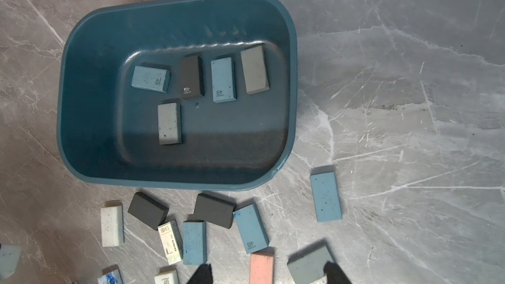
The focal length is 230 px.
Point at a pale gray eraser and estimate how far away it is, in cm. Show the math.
Pixel: (168, 109)
Endpoints: (167, 103), (170, 143)
Apparent size = √((170 - 167)² + (143 - 103)²) = 40 px
True size ≈ 4.4 cm
Depth = focal length · true size / apparent size = 230 · 4.4 / 40 = 25.3 cm
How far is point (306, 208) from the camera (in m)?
0.248
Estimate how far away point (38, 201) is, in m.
0.324
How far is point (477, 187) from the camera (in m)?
0.217
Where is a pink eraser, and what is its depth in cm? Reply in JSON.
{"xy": [261, 274], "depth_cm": 24.4}
